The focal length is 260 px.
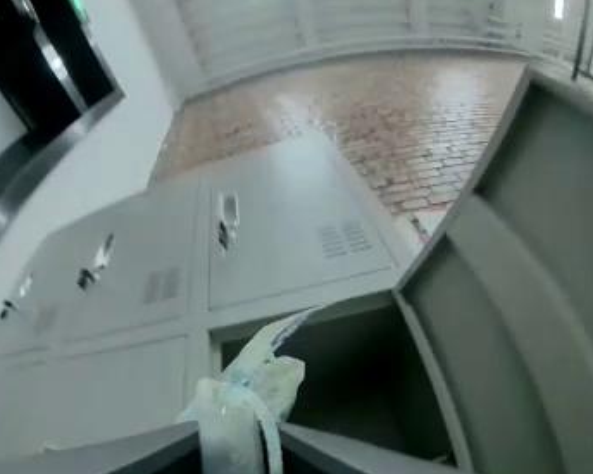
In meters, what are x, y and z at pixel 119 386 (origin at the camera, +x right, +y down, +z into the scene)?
(-0.223, 0.186, 0.245)

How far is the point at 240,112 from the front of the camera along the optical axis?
219.3 centimetres

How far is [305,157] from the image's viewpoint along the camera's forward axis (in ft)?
1.849

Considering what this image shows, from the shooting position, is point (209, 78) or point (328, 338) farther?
point (209, 78)

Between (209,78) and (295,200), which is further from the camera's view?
(209,78)

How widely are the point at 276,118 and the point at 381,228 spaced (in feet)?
5.799

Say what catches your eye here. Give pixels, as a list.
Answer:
- pack (242, 452)

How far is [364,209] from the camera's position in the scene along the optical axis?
419 mm

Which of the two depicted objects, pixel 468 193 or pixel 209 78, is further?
pixel 209 78

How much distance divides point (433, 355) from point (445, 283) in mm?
74

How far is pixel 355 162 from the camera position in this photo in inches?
50.38

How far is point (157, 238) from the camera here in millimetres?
454

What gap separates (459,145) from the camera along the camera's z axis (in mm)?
1294

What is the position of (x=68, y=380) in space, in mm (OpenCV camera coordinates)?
(-337, 201, 254)

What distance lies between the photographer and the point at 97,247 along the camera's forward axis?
481 mm

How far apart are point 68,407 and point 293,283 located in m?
0.371

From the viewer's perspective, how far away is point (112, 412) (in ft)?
0.722

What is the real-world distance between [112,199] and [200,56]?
3.144 metres
